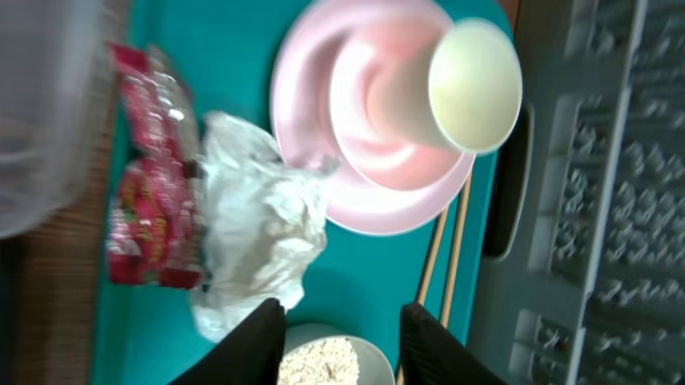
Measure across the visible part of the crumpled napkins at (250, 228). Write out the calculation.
Physical size ≈ 7.4 cm
Edges: (204, 225), (325, 235)
Apparent size = √((325 - 204)² + (235 - 225)²) = 121 px
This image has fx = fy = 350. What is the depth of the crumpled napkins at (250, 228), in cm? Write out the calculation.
Distance from the camera = focal length · physical size / apparent size = 350 · 7.4 / 121 = 21.4 cm
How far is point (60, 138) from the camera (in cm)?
19.3
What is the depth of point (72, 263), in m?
0.21
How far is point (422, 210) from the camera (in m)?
0.29
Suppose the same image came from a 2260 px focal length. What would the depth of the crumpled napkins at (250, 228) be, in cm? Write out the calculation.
Distance from the camera = focal length · physical size / apparent size = 2260 · 7.4 / 121 = 138.2 cm
